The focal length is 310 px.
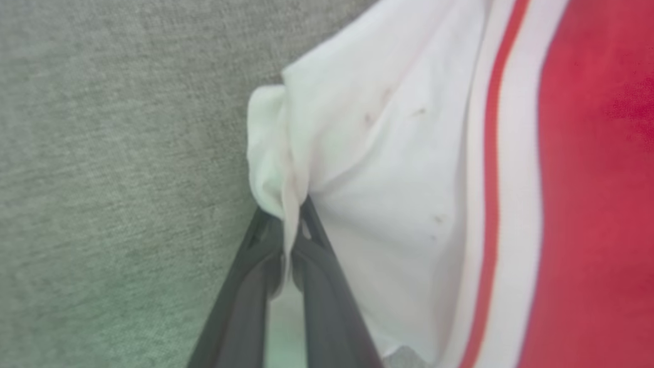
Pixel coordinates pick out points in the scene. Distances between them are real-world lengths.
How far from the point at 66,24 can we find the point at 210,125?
0.143 feet

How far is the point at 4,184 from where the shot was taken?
7.1 centimetres

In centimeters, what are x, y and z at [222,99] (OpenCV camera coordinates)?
(-2.8, -2.3, 8.0)

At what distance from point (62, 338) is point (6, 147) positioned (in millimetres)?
57

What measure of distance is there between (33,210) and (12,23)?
4.9 centimetres

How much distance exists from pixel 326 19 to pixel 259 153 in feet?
0.135

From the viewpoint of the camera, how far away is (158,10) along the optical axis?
2.87 inches

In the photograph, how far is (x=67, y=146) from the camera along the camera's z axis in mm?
73

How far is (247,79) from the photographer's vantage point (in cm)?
8.0

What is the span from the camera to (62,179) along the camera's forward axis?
0.074 m

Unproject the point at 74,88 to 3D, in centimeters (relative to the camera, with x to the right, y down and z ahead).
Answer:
(-6.5, -2.5, 7.1)

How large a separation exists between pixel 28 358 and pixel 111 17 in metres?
0.102

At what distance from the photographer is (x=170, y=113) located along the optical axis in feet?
0.253

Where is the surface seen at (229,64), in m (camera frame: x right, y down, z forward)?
(-0.026, -0.032, 0.079)

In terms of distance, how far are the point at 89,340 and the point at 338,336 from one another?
0.078 m

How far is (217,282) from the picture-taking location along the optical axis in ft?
0.290

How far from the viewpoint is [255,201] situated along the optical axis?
8.6cm

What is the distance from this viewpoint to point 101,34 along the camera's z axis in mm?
71
